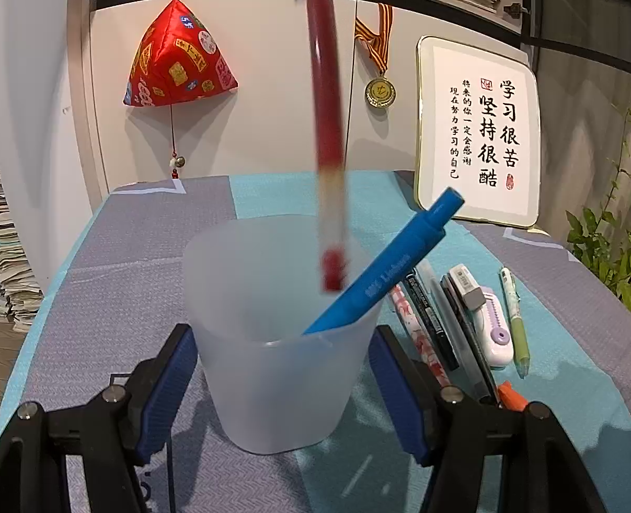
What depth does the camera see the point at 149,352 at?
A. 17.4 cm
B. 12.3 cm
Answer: A
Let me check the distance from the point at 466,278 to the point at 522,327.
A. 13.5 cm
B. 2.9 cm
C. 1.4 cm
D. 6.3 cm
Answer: D
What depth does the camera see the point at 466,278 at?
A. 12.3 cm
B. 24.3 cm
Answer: B
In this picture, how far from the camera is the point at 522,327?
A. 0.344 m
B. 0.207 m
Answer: B
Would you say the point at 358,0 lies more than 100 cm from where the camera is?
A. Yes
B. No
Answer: B
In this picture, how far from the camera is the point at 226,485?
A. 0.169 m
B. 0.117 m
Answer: B
